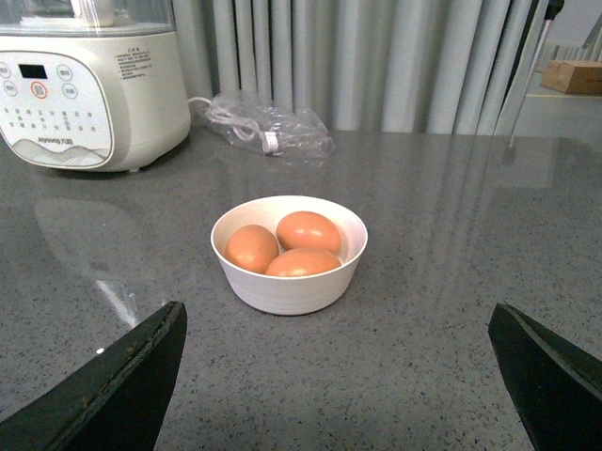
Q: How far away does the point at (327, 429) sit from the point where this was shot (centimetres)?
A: 20.1
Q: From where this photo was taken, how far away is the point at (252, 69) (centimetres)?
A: 64.1
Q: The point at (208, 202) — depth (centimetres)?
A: 43.1
